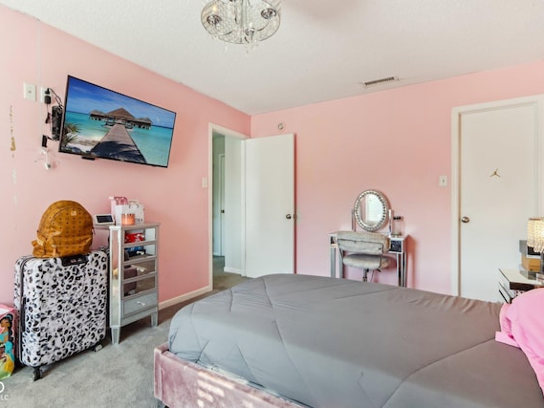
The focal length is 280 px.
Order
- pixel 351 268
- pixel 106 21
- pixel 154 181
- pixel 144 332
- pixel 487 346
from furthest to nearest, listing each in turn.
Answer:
1. pixel 351 268
2. pixel 154 181
3. pixel 144 332
4. pixel 106 21
5. pixel 487 346

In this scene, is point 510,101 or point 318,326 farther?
point 510,101

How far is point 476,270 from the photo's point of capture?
9.54ft

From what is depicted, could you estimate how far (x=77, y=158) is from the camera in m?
2.24

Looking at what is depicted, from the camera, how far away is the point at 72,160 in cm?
221

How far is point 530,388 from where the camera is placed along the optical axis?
2.77 feet

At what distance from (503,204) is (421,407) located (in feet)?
8.96

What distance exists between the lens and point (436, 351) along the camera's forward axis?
1.05 m

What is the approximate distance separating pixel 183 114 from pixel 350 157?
6.78 ft

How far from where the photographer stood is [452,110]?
2.93 meters

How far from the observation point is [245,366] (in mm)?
1203

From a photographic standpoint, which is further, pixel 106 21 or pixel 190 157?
pixel 190 157

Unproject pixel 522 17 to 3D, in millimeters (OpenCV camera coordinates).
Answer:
(1766, -1315, 1966)

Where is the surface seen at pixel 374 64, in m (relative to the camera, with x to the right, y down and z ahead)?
(0.98, -1.33, 2.65)

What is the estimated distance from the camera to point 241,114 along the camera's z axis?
4.06 metres

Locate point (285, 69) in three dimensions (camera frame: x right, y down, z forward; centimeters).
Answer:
(13, -132, 272)

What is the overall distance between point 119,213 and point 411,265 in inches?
120

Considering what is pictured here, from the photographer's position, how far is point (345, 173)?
11.6 ft

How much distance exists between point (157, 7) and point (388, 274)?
3.36m

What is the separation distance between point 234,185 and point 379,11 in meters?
3.14

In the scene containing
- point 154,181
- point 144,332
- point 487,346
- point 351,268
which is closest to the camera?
point 487,346

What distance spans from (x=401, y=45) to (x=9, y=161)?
3089 millimetres

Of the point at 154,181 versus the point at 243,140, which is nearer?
the point at 154,181
